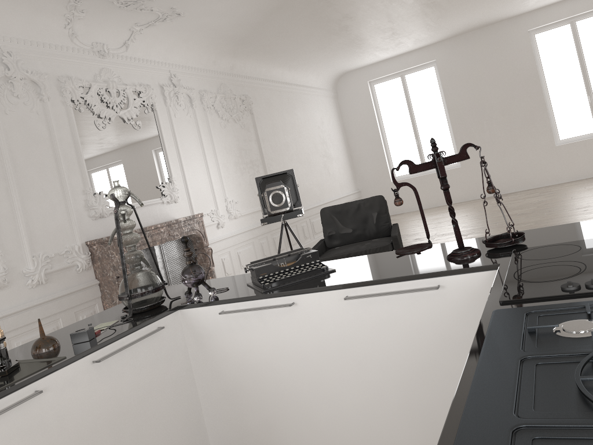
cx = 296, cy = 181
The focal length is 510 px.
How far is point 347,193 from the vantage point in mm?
12529

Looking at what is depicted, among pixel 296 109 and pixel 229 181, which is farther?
pixel 296 109

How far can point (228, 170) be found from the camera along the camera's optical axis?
27.1ft

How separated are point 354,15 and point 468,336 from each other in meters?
7.44

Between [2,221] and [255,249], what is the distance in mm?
4263

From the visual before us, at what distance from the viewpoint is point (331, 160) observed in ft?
39.8

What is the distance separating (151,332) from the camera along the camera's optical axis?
7.22ft

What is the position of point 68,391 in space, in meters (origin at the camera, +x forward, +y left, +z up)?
(1.84, 0.82, -0.75)

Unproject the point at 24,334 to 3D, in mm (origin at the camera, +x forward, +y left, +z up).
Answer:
(4757, 2527, -1417)

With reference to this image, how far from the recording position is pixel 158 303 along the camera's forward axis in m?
2.48

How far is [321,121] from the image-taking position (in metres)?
12.1

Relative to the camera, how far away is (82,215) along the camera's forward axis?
18.4 ft

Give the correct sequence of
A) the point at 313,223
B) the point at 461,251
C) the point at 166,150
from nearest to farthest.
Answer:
the point at 461,251 < the point at 166,150 < the point at 313,223

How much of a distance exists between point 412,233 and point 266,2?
15.4 feet

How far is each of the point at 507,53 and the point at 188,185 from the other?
8.10 m

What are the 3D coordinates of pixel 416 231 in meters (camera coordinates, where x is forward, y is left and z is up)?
(9.20, -2.15, -0.90)

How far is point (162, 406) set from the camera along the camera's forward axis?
221cm

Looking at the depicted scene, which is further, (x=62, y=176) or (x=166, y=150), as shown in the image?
(x=166, y=150)

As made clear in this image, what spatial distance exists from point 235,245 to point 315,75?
18.0ft

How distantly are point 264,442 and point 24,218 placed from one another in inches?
149

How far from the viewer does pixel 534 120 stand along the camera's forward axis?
1140cm

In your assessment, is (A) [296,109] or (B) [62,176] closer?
(B) [62,176]

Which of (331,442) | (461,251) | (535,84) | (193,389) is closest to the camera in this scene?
(461,251)
